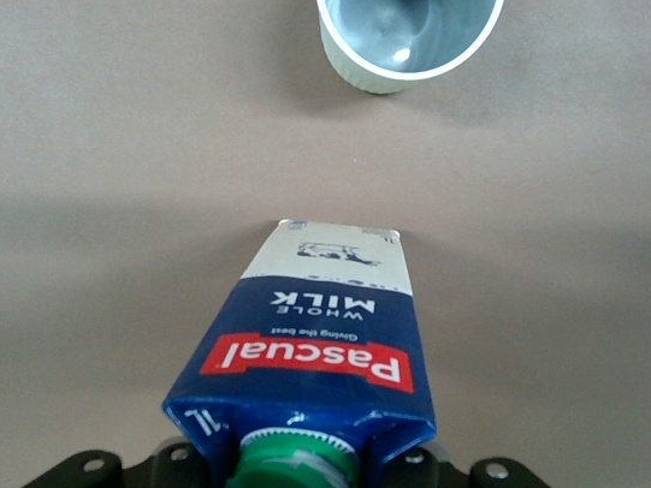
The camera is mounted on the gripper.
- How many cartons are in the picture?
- Just one.
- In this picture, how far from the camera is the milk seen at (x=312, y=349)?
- 127 mm
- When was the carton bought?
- I can't tell from the photo.
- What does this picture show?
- A blue and white Pascual whole milk carton with a green cap is at the gripper, with a pale, open cup beyond it on a plain brownish surface.
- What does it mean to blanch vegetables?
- Boil them briefly, then cool them in ice water.
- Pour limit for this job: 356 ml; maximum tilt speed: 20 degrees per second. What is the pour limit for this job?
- 356 ml.
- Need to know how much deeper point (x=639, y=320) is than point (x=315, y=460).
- 227 mm
